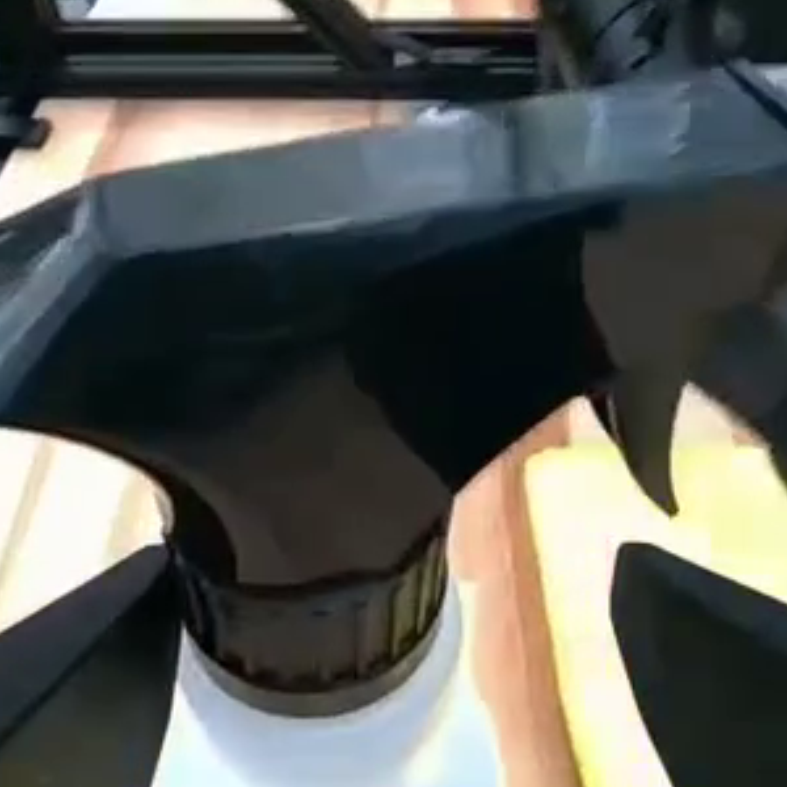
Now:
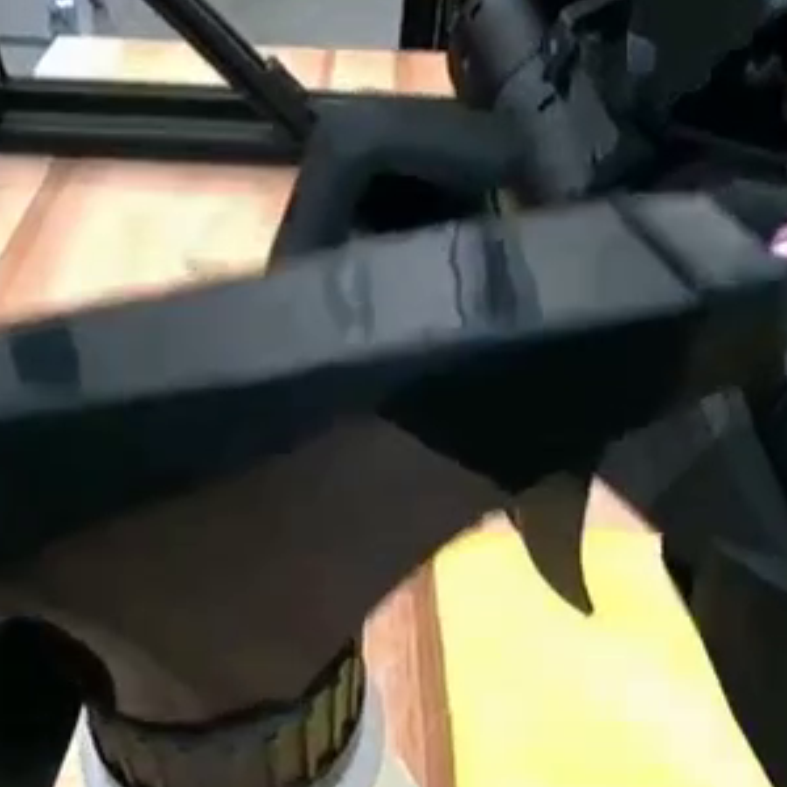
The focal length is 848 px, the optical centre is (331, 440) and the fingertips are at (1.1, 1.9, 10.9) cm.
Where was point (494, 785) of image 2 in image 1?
[595, 689]
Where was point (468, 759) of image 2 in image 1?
[568, 660]
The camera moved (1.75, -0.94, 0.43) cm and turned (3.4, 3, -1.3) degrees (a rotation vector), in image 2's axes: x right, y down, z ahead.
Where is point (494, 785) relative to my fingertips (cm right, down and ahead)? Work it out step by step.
Same point in image 1: (595, 689)
Lens distortion: small
With the camera's turn undone = (595, 689) rotated by (-3.4, -3, 1.3) degrees = (545, 746)
Shift in x = 545 − 494 = 51 px
Pixels from centre = 545 − 331 = 214 px
Depth = (focal length × move right − pixels from centre × move ahead) ÷ shift = (848 × 1.75 − 214 × 0.43) ÷ 51 = (1484 − 92.02) ÷ 51 = 1391.98 ÷ 51 = 27.3 cm
Right of the camera = (x − centre x) × depth ÷ focal length = (494 − 331) × 27.3 ÷ 848 = 5.2 cm
Down from the camera = (y − centre y) × depth ÷ focal length = (785 − 440) × 27.3 ÷ 848 = 11.1 cm
From the fingertips = (right, down, depth) − fingertips = (5.2, 11.1, 27.3) − (1.1, 1.9, 10.9) = (4.1, 9.2, 16.4) cm
If I closed now, would that point be between the fingertips? no
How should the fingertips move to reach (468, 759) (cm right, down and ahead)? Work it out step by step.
Same point in image 1: (568, 660)
Lens distortion: small
With the camera's turn undone = (568, 660) rotated by (-3.4, -3, 1.3) degrees = (519, 716)
Shift in x = 519 − 468 = 51 px
Pixels from centre = 519 − 331 = 188 px
Depth = (focal length × move right − pixels from centre × move ahead) ÷ shift = (848 × 1.75 − 188 × 0.43) ÷ 51 = (1484 − 80.84) ÷ 51 = 1403.16 ÷ 51 = 27.5 cm
Right of the camera = (x − centre x) × depth ÷ focal length = (468 − 331) × 27.5 ÷ 848 = 4.4 cm
Down from the camera = (y − centre y) × depth ÷ focal length = (759 − 440) × 27.5 ÷ 848 = 10.3 cm
From the fingertips = (right, down, depth) − fingertips = (4.4, 10.3, 27.5) − (1.1, 1.9, 10.9) = (3.3, 8.4, 16.6) cm
If I closed now, would that point be between the fingertips? no
